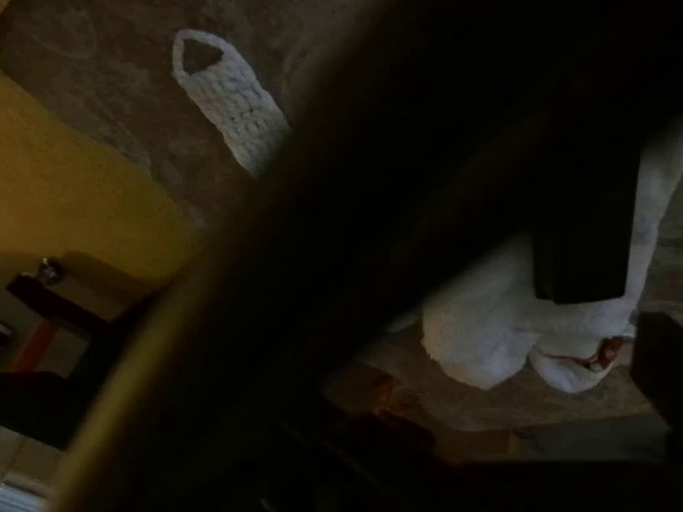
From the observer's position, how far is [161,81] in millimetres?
313

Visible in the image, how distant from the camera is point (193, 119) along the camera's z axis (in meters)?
0.330

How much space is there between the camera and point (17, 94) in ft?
3.793

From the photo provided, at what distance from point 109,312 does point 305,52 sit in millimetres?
1712

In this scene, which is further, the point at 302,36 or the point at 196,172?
the point at 196,172

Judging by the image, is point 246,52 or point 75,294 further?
point 75,294

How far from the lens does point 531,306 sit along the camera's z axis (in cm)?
30.7

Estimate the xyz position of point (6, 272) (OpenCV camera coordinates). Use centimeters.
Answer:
(-100.5, 5.1, 176.3)

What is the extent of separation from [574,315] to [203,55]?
0.247 metres

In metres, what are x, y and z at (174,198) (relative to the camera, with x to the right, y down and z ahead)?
(-0.113, -0.039, 0.393)

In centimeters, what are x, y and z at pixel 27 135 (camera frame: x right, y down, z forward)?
(-67.0, -25.7, 125.2)

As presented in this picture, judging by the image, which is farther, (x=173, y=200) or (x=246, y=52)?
(x=173, y=200)

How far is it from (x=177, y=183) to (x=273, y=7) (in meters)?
0.158

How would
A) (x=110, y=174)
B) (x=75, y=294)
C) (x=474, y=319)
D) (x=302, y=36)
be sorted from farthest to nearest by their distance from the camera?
(x=75, y=294) → (x=110, y=174) → (x=474, y=319) → (x=302, y=36)

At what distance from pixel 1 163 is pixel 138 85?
123.9 centimetres

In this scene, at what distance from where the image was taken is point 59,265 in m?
1.658

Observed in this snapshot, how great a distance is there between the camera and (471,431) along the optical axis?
1.937 feet

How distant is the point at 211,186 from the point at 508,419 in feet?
1.228

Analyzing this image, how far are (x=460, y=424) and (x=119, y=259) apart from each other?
4.045 ft

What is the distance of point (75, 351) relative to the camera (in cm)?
183.7

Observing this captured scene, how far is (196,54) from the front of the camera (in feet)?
0.945

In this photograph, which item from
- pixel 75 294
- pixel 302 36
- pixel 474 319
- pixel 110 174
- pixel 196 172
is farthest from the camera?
pixel 75 294

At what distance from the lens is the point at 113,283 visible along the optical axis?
5.479 feet
